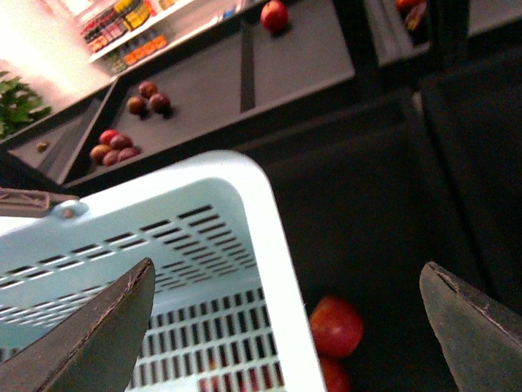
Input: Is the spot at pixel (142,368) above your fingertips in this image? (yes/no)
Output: no
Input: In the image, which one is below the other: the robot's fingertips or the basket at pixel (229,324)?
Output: the basket at pixel (229,324)
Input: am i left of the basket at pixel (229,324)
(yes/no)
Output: no
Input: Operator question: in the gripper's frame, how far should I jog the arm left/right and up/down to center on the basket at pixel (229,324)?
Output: left by 1.8 in, down by 9.5 in
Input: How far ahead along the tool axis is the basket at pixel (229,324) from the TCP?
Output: about 6.9 in
